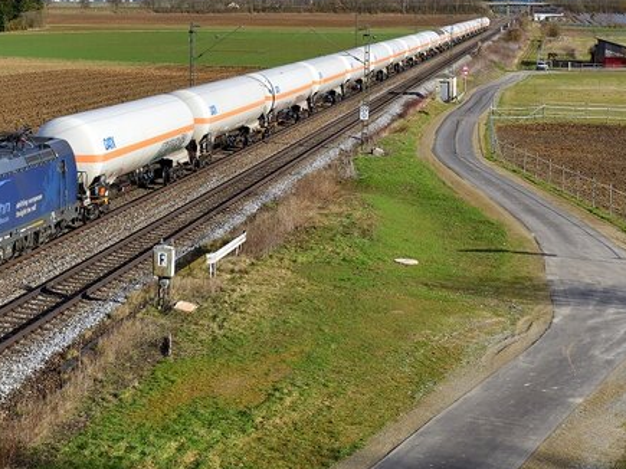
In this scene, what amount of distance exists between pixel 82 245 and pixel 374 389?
14.9 metres

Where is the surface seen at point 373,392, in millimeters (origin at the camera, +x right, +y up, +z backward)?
(1179, -3193, -22662)

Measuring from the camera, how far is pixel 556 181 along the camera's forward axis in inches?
2107

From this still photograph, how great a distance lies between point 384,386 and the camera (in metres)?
23.1

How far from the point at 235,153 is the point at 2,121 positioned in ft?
61.9

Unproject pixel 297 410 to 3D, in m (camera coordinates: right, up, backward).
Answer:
(-0.36, -3.40, -21.33)

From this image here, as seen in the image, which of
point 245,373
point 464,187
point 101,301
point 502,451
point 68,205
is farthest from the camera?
point 464,187

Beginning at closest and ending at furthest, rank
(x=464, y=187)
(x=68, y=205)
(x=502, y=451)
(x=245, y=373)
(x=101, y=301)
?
(x=502, y=451)
(x=245, y=373)
(x=101, y=301)
(x=68, y=205)
(x=464, y=187)

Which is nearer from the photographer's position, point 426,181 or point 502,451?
point 502,451

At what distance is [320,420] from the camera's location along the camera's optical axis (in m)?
20.9

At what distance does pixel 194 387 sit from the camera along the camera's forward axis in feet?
73.1

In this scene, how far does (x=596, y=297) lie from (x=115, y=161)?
56.7 feet

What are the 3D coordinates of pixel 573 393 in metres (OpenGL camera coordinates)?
(5.26, -3.19, -23.10)

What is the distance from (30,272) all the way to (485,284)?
13.5 metres

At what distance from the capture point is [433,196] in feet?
155

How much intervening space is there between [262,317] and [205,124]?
23115 mm

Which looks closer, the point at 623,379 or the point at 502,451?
the point at 502,451

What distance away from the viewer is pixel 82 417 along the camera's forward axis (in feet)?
67.1

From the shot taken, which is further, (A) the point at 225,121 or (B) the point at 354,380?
(A) the point at 225,121

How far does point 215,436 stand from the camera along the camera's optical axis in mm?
19857

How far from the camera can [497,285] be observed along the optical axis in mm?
32615

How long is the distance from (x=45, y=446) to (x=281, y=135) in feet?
147

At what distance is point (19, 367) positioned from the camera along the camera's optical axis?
22994 mm
